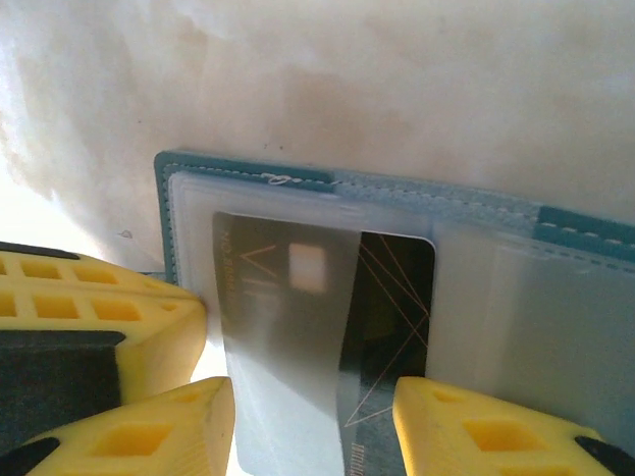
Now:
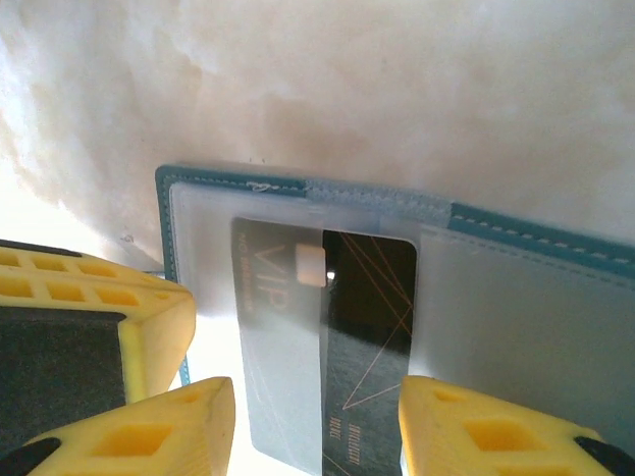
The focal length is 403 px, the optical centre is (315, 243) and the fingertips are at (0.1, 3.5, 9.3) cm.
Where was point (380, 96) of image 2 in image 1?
[435, 67]
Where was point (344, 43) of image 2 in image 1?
out of view
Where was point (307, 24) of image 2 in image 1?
out of view
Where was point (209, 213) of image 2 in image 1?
[216, 209]
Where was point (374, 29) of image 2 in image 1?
out of view
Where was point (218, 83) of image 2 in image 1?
[227, 51]
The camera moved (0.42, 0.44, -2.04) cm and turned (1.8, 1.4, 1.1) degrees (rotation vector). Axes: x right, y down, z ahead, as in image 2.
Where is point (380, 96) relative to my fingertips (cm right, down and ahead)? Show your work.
Match in image 1: (435, 67)
Lens distortion: small
Without the rotation = (435, 67) rotated by (-1.8, -1.4, -1.1) degrees = (420, 81)
Shift in x = 420 - 380 = 40 px
Pixels from centre = 420 - 315 = 105 px
Depth = (focal length * move right - pixels from centre * move ahead) / shift = (403 * 0.42 - 105 * (-2.04)) / 40 = (169.26 - (-214.2)) / 40 = 383.46 / 40 = 9.6 cm
Right of the camera = (x - centre x) * depth / focal length = (380 - 315) * 9.6 / 403 = 1.5 cm
Down from the camera = (y - centre y) * depth / focal length = (96 - 243) * 9.6 / 403 = -3.5 cm
From the fingertips = (right, down, depth) - fingertips = (1.5, -3.5, 9.6) - (0.1, 3.5, 9.3) = (1.4, -7.0, 0.3) cm
Between the fingers? no
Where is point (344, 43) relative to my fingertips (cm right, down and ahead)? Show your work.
Match in image 1: out of view, so can't triangulate
Depth by eye ≈ 9.7 cm
Right of the camera = (x - centre x) * depth / focal length = (344 - 315) * 9.7 / 403 = 0.7 cm
Down from the camera = (y - centre y) * depth / focal length = (43 - 243) * 9.7 / 403 = -4.8 cm
From the fingertips = (right, down, depth) - fingertips = (0.7, -4.8, 9.7) - (0.1, 3.5, 9.3) = (0.6, -8.3, 0.4) cm
Between the fingers? no
